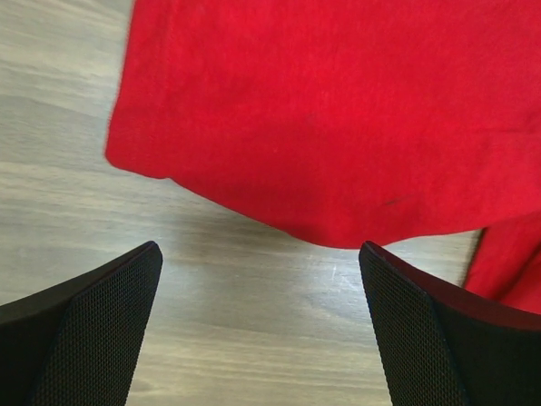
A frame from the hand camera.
I need the actual distance from the red cloth at (343, 120) to the spot at pixel (363, 99), not the on-screen one.
1.5 centimetres
From the viewpoint of this shot, is the red cloth at (343, 120) under 8.3 centimetres away?
a) No
b) Yes
a
Find the distance between the spot at pixel (442, 84) and the camera.
a) 19.0 centimetres
b) 8.8 centimetres
a
What is the depth value of the spot at pixel (335, 84)?
a) 33.5 centimetres
b) 18.2 centimetres
c) 61.7 centimetres
b
So how far is the spot at pixel (528, 168) from the spot at pixel (437, 79)?
a) 7.4 centimetres
b) 13.0 centimetres
a
